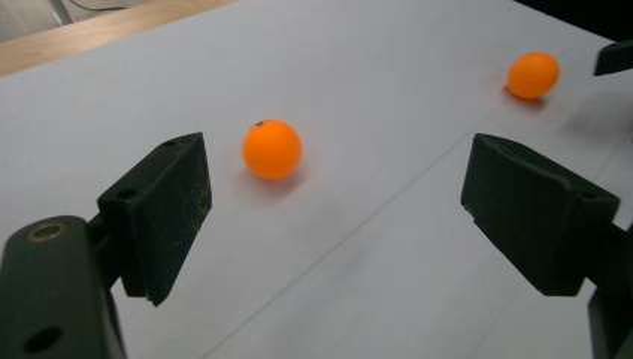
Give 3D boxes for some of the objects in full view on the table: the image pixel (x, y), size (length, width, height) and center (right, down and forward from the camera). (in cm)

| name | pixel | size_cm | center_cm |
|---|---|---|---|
| orange ball | [270, 148] | [3.5, 3.1, 3.8] | [-2.9, -1.3, 21.6] |

